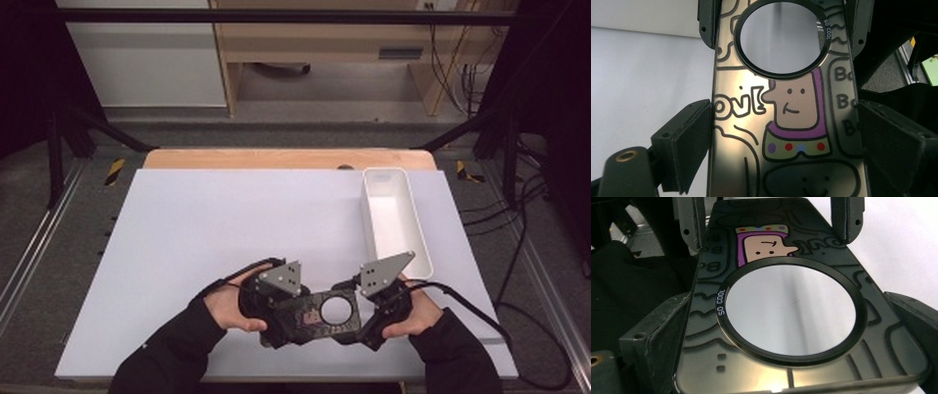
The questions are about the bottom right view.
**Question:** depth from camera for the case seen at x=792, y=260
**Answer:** The depth is 0.093 metres.

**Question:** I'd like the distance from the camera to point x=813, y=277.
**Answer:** The camera is 0.084 metres from point x=813, y=277.

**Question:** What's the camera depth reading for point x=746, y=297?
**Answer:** Looks like 0.077 metres.

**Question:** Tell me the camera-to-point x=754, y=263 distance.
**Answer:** Approximately 0.091 metres.

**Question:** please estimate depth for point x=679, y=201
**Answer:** About 0.106 metres.

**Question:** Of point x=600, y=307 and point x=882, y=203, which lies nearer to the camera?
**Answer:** Point x=600, y=307, by the look of it.

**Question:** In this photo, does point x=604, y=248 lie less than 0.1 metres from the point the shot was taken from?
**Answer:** No.

